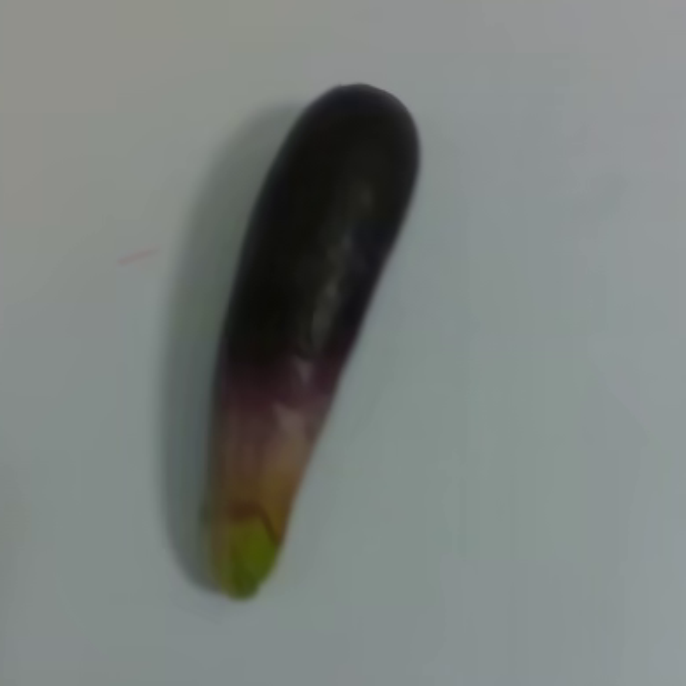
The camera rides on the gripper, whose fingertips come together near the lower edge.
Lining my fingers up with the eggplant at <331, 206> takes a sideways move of 5 mm left.
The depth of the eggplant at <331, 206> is 296 mm.
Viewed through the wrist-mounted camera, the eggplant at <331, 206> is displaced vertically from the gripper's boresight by 10 mm up.
